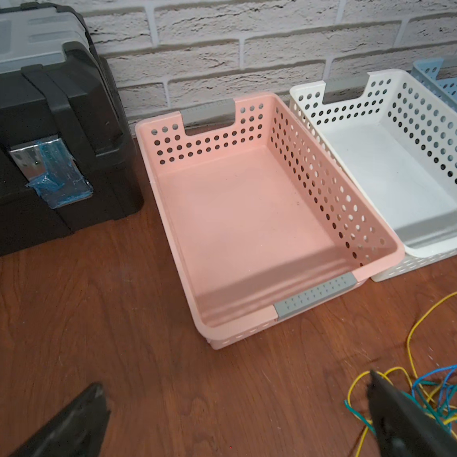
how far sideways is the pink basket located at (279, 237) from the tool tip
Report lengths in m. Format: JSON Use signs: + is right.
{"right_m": 0.052}
